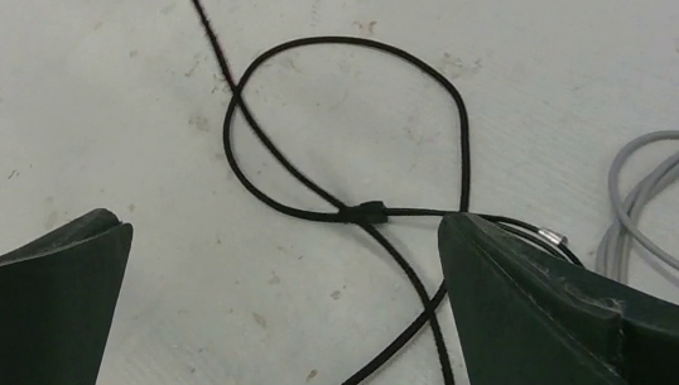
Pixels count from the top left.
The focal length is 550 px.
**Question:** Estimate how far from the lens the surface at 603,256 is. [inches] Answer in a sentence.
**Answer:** The camera is 11.2 in from the surface at 603,256.

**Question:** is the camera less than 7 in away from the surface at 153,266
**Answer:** No

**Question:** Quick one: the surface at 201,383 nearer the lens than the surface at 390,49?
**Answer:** Yes

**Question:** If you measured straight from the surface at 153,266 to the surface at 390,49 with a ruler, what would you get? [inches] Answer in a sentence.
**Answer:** The distance is about 8.2 in.

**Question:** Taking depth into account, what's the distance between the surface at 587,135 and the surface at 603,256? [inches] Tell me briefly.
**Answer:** approx 2.8 in

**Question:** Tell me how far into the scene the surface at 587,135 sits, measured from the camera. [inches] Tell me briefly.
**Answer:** About 12.4 in from the camera.

